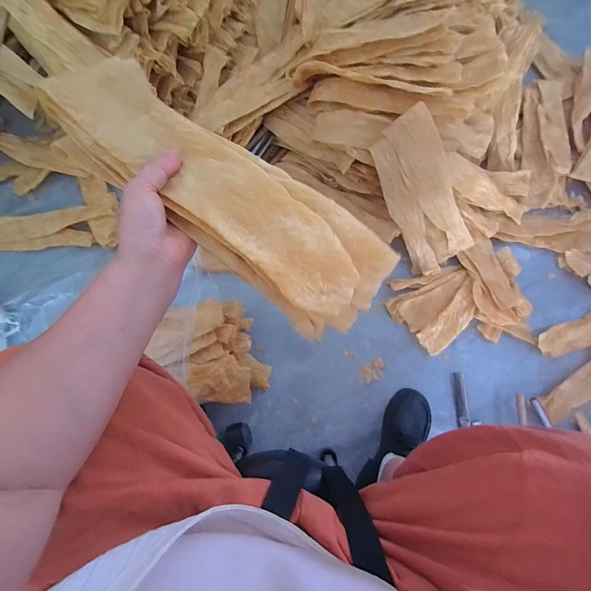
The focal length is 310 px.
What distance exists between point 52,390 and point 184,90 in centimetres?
79.4

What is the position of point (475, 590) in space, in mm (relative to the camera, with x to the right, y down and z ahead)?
(151, 248, 258)

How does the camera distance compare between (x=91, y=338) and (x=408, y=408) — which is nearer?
(x=91, y=338)

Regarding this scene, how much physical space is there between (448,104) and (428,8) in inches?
11.66

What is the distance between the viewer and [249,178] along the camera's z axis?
0.966ft

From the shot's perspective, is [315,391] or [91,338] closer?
[91,338]

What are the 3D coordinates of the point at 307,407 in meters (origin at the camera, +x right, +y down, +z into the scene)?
(0.026, 0.257, 0.700)

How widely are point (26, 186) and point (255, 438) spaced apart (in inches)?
35.81

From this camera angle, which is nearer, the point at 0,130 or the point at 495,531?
the point at 495,531

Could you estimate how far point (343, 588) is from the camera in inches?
7.75

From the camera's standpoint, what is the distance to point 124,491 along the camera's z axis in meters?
0.29

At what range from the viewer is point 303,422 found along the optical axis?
0.69 m

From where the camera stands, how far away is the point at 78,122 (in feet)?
0.88

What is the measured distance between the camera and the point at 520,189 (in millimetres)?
782

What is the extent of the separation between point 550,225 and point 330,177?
1.926ft

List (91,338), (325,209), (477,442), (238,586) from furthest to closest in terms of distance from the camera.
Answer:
1. (477,442)
2. (325,209)
3. (91,338)
4. (238,586)

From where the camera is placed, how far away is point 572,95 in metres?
0.85

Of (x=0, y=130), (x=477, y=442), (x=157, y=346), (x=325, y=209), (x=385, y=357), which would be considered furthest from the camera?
(x=0, y=130)

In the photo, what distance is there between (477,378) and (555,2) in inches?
51.89

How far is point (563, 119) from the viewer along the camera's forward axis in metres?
0.84

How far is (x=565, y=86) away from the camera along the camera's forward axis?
34.36 inches

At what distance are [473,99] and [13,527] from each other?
2.769 feet

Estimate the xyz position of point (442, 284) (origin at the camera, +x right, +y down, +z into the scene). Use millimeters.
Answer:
(353, -25, 736)
